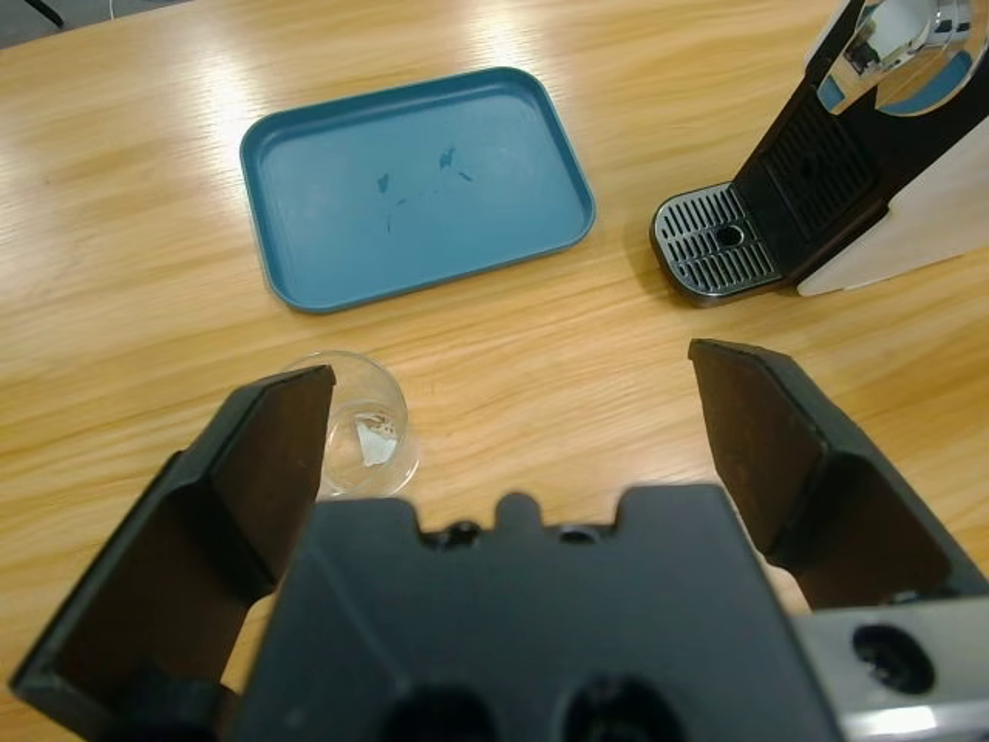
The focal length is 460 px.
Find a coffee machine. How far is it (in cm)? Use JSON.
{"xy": [914, 169], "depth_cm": 21.6}
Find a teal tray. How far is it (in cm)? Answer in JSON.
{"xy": [416, 181], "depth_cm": 34.7}
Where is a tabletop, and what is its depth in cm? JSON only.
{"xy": [124, 263], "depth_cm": 31.8}
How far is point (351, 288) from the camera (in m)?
0.32
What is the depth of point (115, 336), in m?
0.30
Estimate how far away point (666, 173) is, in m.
0.37
